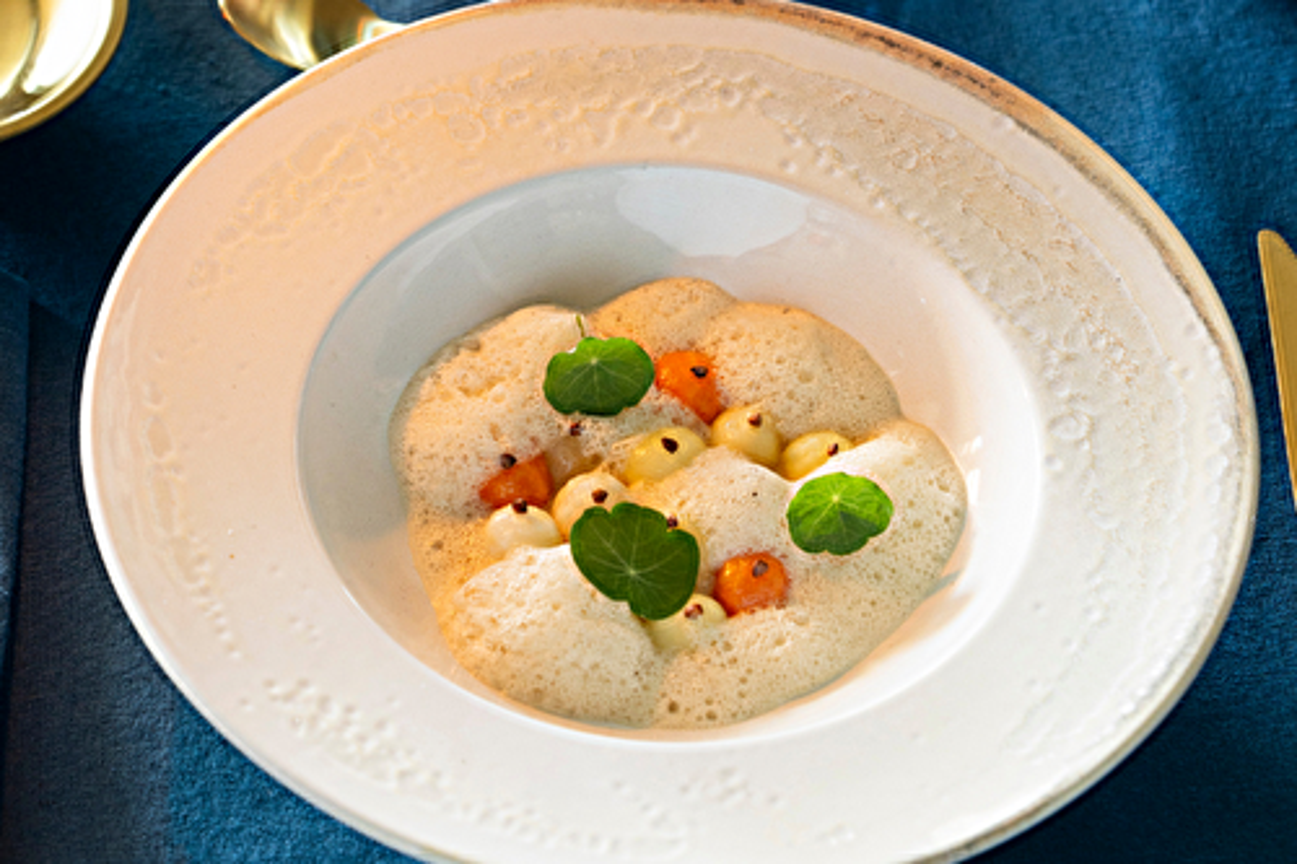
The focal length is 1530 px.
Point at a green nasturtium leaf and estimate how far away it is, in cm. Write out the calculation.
Pixel: (636, 559)
Opposite edges: (577, 520), (691, 592)
Apparent span = √((691 - 577)² + (592 - 520)²) = 135 px
True span ≈ 2.7 cm
Depth = focal length × true span / apparent span = 1530 × 2.7 / 135 = 30.6 cm
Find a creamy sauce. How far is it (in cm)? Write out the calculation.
Pixel: (709, 499)
Opposite edges: (408, 504), (963, 515)
Apparent span = √((963 - 408)² + (515 - 504)²) = 555 px
True span ≈ 11.8 cm
Depth = focal length × true span / apparent span = 1530 × 11.8 / 555 = 32.5 cm
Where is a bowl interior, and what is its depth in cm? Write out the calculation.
Pixel: (636, 250)
Opposite edges: (320, 348), (1031, 400)
Apparent span = √((1031 - 320)² + (400 - 348)²) = 713 px
True span ≈ 15.6 cm
Depth = focal length × true span / apparent span = 1530 × 15.6 / 713 = 33.5 cm
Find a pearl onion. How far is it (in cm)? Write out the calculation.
Pixel: (686, 624)
Opposite edges: (654, 642), (719, 605)
Apparent span = √((719 - 654)² + (642 - 605)²) = 75 px
True span ≈ 1.5 cm
Depth = focal length × true span / apparent span = 1530 × 1.5 / 75 = 30.6 cm
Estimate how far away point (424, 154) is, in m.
0.327
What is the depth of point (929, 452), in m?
0.334
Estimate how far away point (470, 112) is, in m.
0.330
